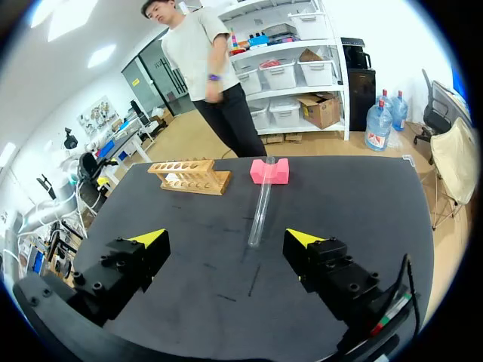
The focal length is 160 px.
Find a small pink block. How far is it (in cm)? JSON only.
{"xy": [277, 173], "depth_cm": 32.2}
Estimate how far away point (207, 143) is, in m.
2.236
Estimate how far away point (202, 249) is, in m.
0.297
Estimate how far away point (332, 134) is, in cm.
140.7
